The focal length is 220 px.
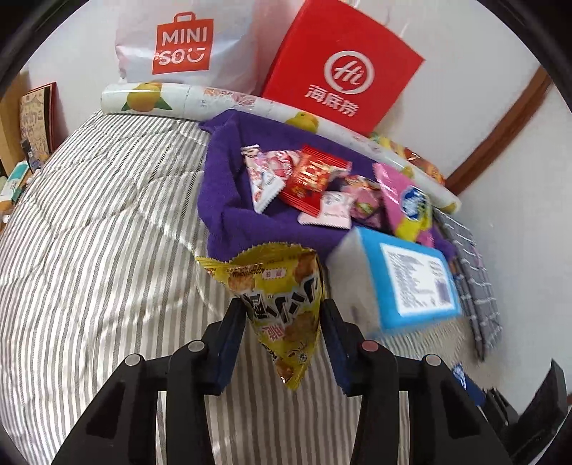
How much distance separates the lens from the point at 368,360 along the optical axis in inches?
2.69

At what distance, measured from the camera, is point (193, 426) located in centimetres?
4.0

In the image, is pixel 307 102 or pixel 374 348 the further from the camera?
pixel 307 102

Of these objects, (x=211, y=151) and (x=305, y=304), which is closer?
(x=305, y=304)

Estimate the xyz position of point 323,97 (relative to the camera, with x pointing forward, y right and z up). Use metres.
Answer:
(0.309, 0.071, 0.260)

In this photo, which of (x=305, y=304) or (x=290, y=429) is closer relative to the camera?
(x=305, y=304)

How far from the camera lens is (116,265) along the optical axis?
0.445 ft

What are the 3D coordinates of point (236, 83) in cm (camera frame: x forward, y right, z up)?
(27.1, -7.2, 26.2)

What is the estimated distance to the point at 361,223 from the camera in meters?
0.259

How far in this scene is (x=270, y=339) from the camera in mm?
100

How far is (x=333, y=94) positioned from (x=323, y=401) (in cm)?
42.0

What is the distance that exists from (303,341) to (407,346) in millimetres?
175

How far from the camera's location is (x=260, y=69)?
0.291 meters

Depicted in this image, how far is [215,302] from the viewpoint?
0.512ft

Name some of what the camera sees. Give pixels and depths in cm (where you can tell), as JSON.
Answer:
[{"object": "red paper bag", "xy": [343, 68], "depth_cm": 25.6}, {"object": "yellow triangular snack packet", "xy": [278, 289], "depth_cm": 8.8}, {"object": "rolled fruit-print mat", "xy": [150, 102], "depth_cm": 22.0}, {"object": "blue tissue pack", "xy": [407, 282], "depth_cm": 16.4}, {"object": "purple cloth", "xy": [232, 210], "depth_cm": 15.8}, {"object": "white Miniso bag", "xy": [179, 43]}]

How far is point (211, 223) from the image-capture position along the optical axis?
0.507 feet

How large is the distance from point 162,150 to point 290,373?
0.268 metres

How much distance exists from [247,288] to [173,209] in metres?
0.133
